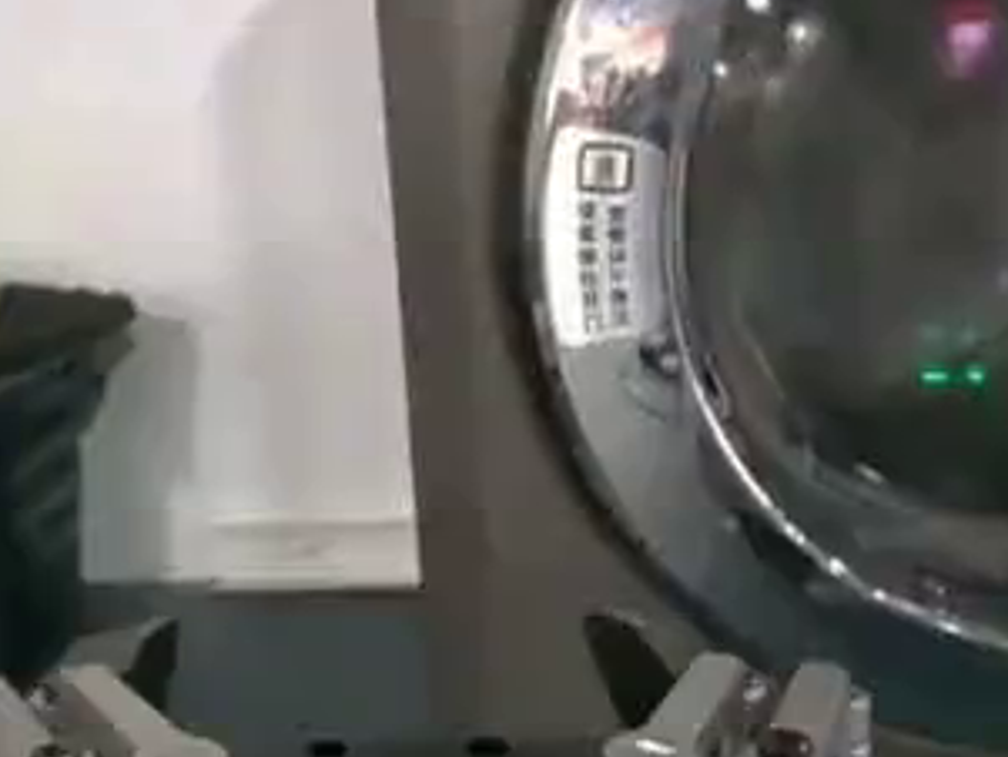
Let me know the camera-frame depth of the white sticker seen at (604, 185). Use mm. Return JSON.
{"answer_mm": 514}
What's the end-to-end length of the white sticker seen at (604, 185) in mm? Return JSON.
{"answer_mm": 98}
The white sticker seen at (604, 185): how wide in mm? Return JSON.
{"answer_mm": 55}
